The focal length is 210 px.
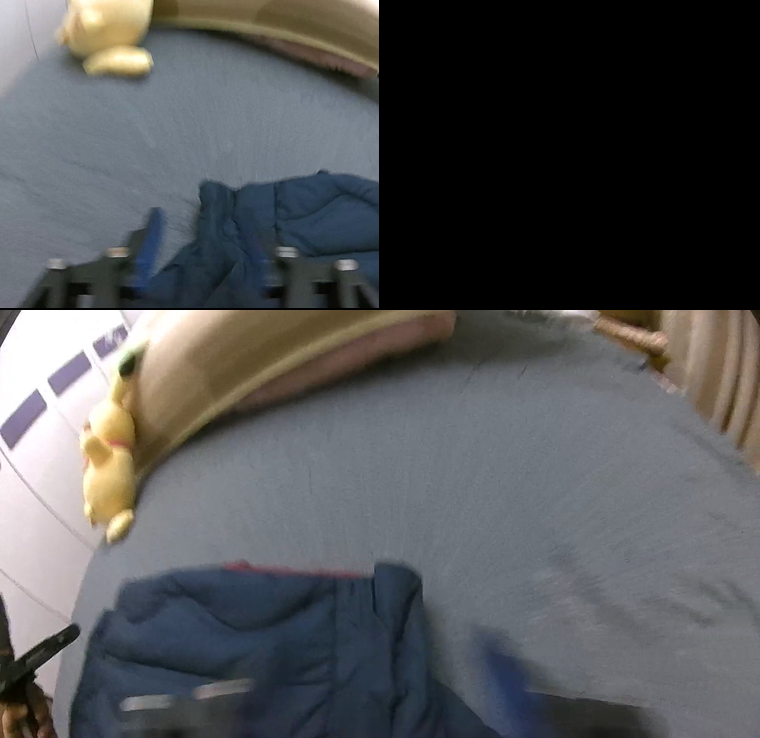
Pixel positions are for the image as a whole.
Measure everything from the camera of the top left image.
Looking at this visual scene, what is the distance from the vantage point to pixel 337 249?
0.129 m

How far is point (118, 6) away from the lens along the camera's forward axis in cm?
29.2

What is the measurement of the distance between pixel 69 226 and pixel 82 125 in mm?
145

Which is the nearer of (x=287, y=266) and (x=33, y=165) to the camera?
(x=287, y=266)

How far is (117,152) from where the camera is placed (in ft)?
0.818

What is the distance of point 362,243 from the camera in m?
0.124

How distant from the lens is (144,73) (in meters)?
0.359

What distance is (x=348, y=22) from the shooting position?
32.2cm

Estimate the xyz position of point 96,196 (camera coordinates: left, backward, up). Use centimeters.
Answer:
(10.3, -21.2, -4.5)

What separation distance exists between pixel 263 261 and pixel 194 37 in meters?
0.546

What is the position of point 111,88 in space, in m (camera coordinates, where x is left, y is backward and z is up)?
(0.133, -0.324, 0.111)

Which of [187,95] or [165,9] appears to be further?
[165,9]

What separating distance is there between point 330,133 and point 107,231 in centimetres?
40.0

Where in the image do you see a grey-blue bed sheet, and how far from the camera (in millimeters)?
(133,136), 267 millimeters

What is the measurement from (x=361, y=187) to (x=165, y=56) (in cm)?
41.5

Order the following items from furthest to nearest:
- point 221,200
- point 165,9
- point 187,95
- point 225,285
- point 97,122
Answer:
point 165,9 > point 187,95 > point 97,122 > point 221,200 > point 225,285

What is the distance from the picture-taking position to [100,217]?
19.7 centimetres

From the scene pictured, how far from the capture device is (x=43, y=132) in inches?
10.06
